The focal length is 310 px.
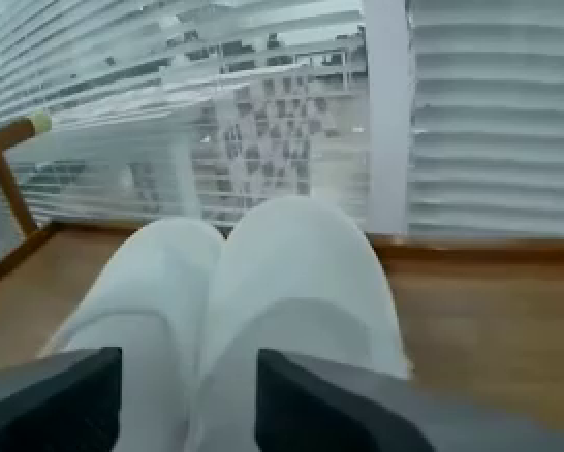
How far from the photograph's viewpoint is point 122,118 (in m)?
0.372

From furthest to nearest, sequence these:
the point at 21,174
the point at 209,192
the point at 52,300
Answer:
the point at 21,174 → the point at 209,192 → the point at 52,300

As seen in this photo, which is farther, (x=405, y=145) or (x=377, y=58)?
(x=405, y=145)

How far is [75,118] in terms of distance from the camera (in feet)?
1.291

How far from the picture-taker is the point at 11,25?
324 mm

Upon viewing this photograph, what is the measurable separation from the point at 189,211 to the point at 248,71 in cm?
21.4

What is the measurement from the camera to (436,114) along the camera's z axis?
0.863 feet

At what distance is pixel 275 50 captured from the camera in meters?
0.281

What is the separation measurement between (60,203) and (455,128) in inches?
25.39

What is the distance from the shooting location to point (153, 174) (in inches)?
16.09

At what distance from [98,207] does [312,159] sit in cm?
39.1

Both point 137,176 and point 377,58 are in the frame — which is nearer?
point 377,58

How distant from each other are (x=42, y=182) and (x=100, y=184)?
190 millimetres

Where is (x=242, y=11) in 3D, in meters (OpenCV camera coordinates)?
(-0.027, -0.209, 0.266)

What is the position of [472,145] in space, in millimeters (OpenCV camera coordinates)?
(171, -67, 270)

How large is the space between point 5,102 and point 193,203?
17.83 inches

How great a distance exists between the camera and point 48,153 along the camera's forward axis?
0.455 metres

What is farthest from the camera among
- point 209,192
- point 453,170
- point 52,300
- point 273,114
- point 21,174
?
point 21,174

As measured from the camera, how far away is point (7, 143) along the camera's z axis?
233 mm

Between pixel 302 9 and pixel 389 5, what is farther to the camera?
pixel 302 9

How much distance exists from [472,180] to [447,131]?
2.06 inches

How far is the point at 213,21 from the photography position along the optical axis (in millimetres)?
278

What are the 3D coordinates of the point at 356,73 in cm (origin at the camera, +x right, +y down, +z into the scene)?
(7.3, -13.6, 27.3)
